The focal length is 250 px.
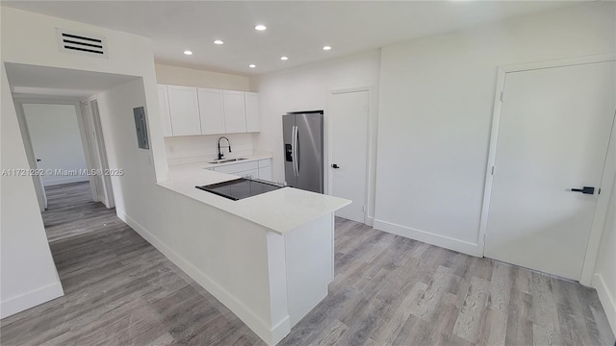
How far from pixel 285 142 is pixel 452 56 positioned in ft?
9.18

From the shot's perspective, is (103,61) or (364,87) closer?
(103,61)

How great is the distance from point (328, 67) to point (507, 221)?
3077 millimetres

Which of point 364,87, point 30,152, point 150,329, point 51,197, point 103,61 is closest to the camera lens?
point 150,329

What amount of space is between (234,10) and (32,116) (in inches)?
315

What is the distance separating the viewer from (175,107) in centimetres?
392

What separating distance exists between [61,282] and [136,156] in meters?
1.52

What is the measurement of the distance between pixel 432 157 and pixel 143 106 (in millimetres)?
3400

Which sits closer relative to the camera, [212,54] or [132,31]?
[132,31]

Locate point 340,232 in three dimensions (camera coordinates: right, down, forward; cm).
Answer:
(47, 87, 368)

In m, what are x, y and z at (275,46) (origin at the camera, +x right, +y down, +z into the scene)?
(-0.40, -1.57, 3.12)

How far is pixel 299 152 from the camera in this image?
4.38m

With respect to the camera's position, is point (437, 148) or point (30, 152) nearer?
point (437, 148)

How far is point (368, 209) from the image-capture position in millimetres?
3850

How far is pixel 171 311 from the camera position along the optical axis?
2135 millimetres

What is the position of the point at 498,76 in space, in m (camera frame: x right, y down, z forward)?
(1.92, -0.97, 2.53)

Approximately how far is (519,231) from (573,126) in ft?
3.68

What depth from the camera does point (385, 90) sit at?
3.31 metres

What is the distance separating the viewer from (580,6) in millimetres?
2109

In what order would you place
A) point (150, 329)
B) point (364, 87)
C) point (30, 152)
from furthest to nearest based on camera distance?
point (30, 152) → point (364, 87) → point (150, 329)

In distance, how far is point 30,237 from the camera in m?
2.17

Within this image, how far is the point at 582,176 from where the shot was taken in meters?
2.29

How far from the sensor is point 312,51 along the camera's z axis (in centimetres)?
338
